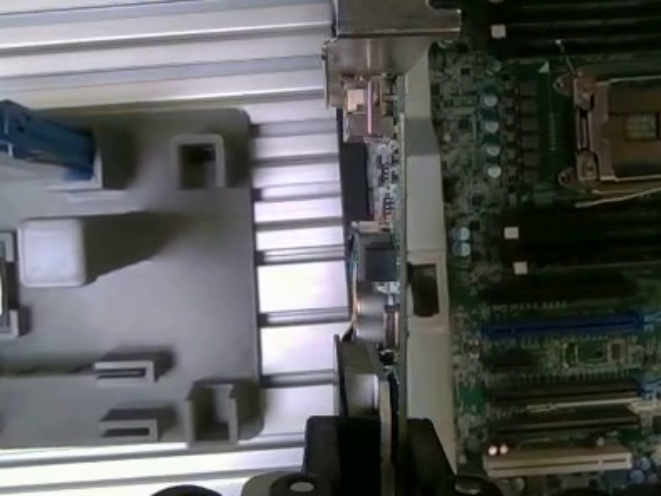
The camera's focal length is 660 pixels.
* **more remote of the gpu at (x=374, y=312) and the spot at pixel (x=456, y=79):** the spot at pixel (x=456, y=79)
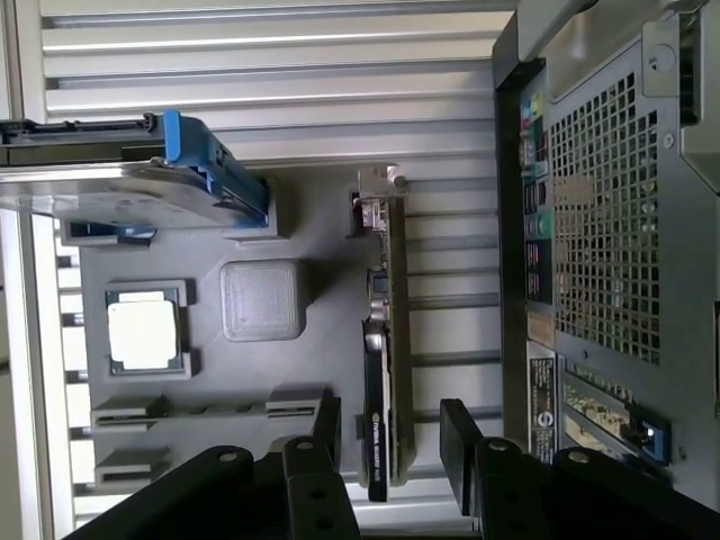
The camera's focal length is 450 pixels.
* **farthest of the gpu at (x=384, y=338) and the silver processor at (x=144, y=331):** the silver processor
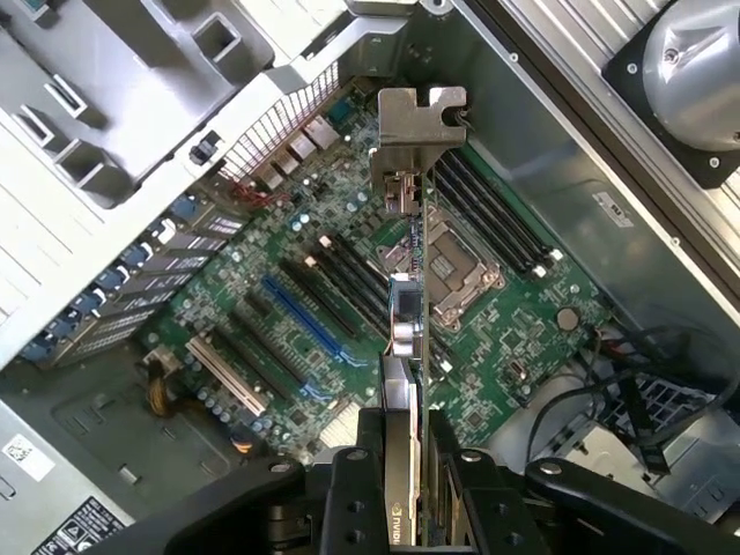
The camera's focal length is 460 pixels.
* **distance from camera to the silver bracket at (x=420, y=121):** 6 inches
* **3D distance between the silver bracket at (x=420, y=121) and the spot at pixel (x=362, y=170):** 10 inches
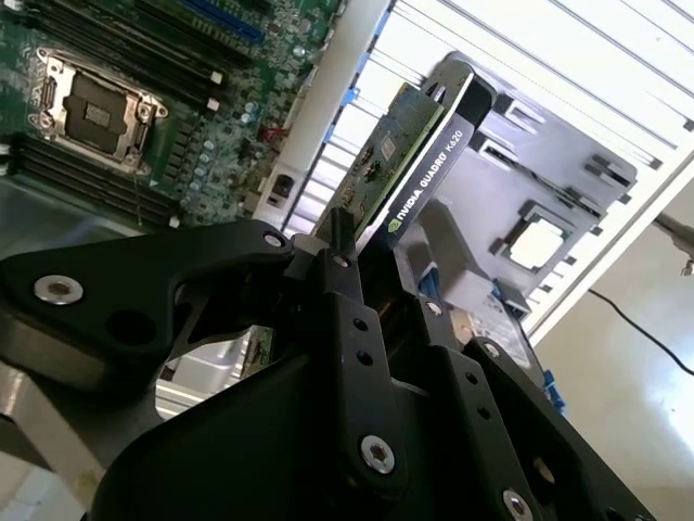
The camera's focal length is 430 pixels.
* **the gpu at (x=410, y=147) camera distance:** 5 inches
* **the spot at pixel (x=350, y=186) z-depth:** 6 inches
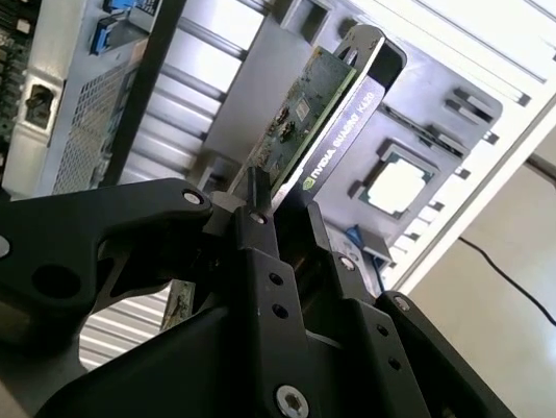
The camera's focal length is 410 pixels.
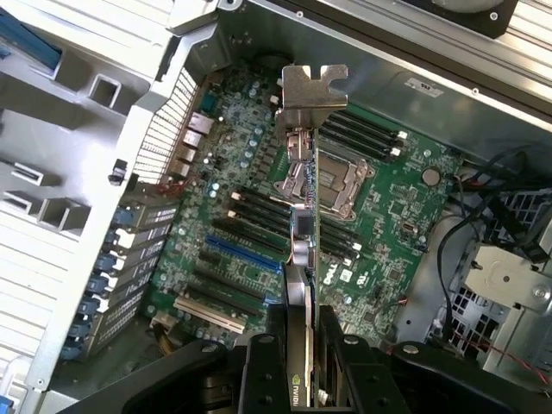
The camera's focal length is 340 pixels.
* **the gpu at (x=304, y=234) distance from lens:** 6 inches
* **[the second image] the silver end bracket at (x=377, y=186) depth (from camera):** 7 inches
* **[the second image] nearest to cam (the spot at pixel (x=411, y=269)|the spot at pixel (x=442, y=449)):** the spot at pixel (x=442, y=449)
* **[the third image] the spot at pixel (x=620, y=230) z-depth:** 12 inches
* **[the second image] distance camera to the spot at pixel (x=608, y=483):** 4 inches
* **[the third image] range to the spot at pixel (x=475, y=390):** 16 inches
